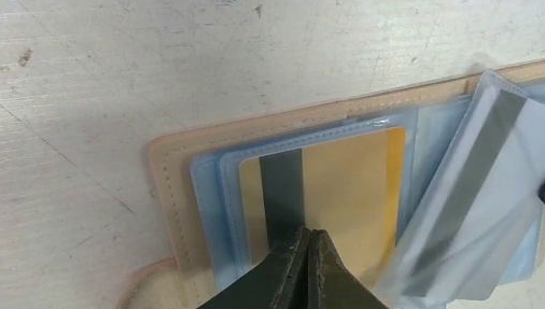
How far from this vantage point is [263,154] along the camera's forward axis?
0.14 meters

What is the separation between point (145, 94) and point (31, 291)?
69 millimetres

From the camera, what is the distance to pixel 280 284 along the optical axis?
0.305ft

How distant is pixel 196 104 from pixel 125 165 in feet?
0.08

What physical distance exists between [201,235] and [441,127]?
8.6 cm

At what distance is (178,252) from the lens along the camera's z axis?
148 millimetres

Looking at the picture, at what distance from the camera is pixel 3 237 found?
5.13 inches

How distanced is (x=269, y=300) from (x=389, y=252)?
97 millimetres

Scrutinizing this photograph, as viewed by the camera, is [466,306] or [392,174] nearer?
[392,174]

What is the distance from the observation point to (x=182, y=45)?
0.12 metres

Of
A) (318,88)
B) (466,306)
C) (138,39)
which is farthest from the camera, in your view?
(466,306)

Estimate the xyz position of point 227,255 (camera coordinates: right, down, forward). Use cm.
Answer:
(-1.4, 3.3, 15.3)

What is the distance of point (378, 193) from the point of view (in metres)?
0.16

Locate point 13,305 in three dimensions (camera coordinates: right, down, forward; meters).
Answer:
(-0.075, 0.044, 0.141)

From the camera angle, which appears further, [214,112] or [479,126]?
[479,126]

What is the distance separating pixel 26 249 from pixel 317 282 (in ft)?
0.28

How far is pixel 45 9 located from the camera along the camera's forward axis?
0.11 metres

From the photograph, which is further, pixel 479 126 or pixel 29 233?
pixel 479 126

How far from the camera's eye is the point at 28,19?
0.356 ft

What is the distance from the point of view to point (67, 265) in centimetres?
14.0

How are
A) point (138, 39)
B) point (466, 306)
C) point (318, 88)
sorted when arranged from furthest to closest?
point (466, 306) → point (318, 88) → point (138, 39)

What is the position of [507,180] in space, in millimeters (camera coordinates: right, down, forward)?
(91, 10, 170)
